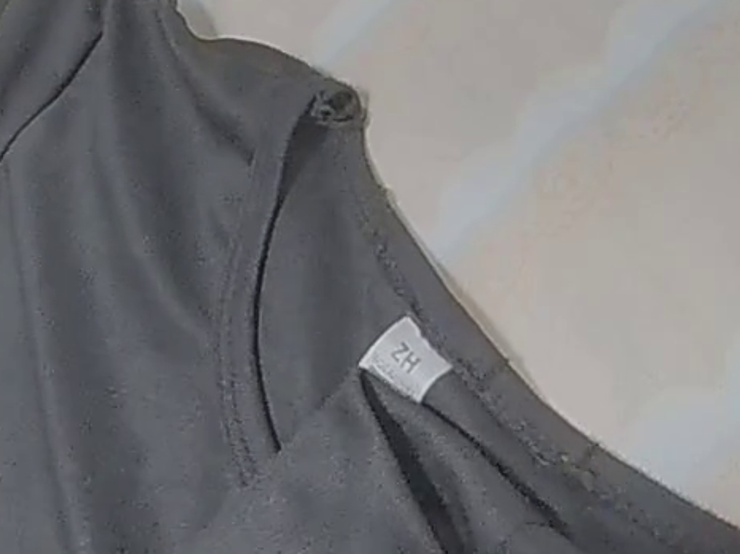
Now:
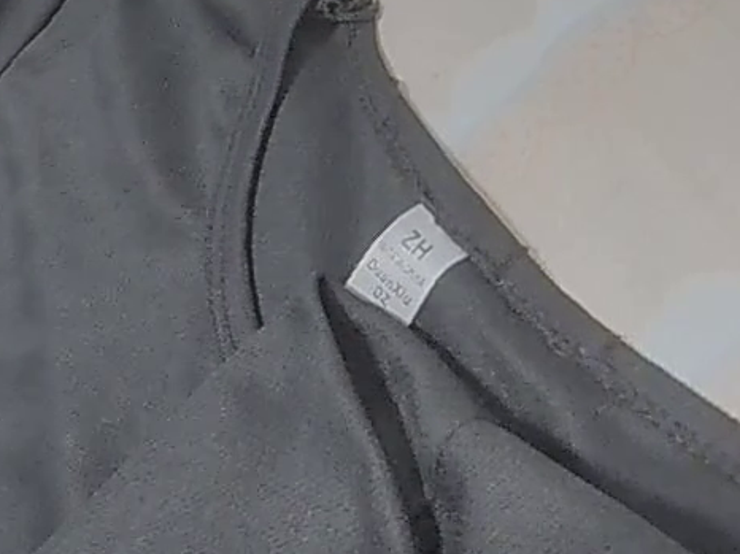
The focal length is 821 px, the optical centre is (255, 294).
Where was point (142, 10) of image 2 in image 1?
[139, 104]
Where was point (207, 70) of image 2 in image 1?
[207, 170]
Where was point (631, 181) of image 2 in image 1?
[611, 294]
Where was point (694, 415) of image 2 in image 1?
[672, 518]
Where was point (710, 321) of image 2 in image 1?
[686, 429]
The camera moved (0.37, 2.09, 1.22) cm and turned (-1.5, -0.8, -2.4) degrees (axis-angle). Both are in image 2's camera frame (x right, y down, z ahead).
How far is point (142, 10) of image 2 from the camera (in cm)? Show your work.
Same point in image 1: (139, 104)
Lens distortion: too large to triangulate
Estimated depth ≈ 25.8 cm
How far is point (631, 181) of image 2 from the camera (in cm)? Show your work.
Same point in image 1: (611, 294)
Lens distortion: too large to triangulate
Estimated depth ≈ 15.2 cm
